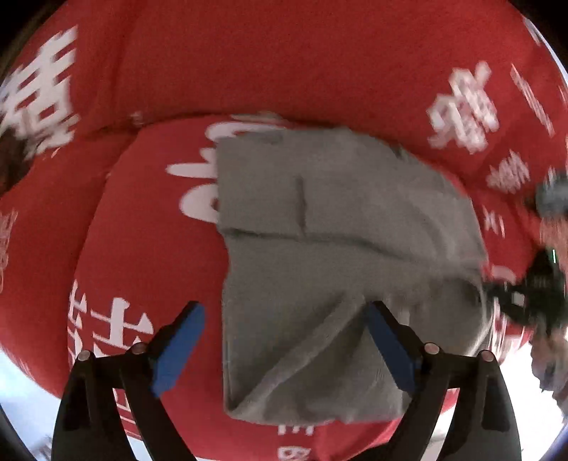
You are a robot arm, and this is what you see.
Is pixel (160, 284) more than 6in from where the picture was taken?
yes
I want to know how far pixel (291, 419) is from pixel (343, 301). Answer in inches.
about 5.4in
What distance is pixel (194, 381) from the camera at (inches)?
about 6.9in
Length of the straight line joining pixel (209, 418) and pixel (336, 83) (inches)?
about 17.6in
